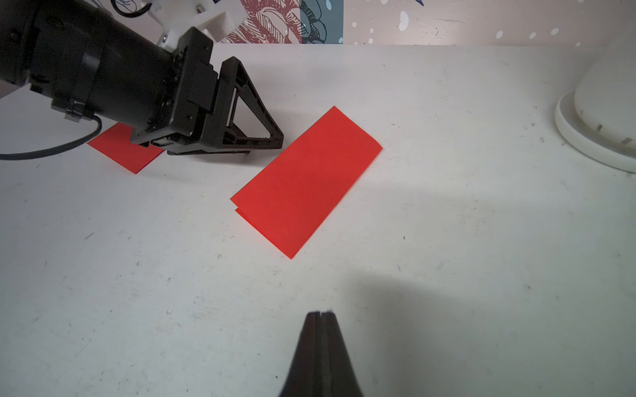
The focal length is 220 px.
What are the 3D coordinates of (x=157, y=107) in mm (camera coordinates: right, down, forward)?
(-111, -57, 153)

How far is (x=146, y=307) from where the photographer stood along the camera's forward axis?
0.169m

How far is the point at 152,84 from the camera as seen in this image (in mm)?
148

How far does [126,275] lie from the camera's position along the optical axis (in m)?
0.186

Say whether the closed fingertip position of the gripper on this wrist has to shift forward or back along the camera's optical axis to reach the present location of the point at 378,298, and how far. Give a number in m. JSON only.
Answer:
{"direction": "forward", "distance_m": 0.065}

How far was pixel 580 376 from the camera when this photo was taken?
127mm

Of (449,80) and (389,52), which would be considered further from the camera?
(389,52)

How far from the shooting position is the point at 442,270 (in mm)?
167

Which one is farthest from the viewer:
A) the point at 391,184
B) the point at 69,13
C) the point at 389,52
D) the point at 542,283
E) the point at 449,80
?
the point at 389,52

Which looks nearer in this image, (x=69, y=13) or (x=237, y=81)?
(x=69, y=13)

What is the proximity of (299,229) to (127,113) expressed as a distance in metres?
0.143

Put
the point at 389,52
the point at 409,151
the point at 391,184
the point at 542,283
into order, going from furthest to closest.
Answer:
1. the point at 389,52
2. the point at 409,151
3. the point at 391,184
4. the point at 542,283

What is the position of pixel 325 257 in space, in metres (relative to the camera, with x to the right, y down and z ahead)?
(0.005, 0.046, 0.181)

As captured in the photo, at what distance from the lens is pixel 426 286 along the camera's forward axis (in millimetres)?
162

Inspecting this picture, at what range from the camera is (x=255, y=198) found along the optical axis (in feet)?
0.670

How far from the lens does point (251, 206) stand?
0.667 feet

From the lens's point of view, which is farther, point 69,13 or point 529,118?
point 529,118

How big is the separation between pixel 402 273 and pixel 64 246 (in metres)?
0.302

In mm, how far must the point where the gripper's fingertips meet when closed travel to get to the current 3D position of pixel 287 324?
72

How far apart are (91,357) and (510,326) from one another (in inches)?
11.04

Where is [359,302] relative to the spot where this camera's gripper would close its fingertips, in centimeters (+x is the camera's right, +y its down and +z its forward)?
(2.8, 2.0, 6.4)

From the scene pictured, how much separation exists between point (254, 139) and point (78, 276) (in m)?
0.185

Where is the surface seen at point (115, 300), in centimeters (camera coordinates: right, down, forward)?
(-16.0, 7.6, 17.4)

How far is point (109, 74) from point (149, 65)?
0.023 meters

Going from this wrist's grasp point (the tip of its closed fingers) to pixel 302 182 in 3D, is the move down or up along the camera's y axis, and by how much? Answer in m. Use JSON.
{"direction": "up", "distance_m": 0.063}

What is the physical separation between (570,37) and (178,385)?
2.194 ft

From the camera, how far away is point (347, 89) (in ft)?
1.068
